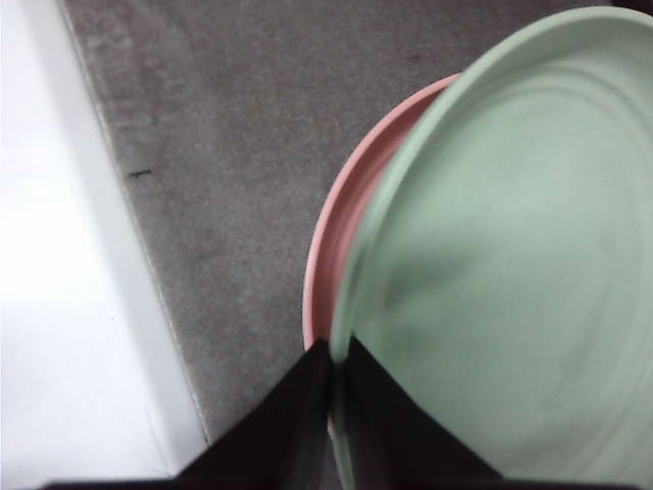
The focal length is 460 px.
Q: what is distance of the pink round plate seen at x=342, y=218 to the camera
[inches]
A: Approx. 7.9 inches.
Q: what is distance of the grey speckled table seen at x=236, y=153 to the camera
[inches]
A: Approx. 8.0 inches.
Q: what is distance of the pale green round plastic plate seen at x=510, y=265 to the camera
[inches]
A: Approx. 5.8 inches.
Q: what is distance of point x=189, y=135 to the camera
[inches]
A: Approx. 7.9 inches.
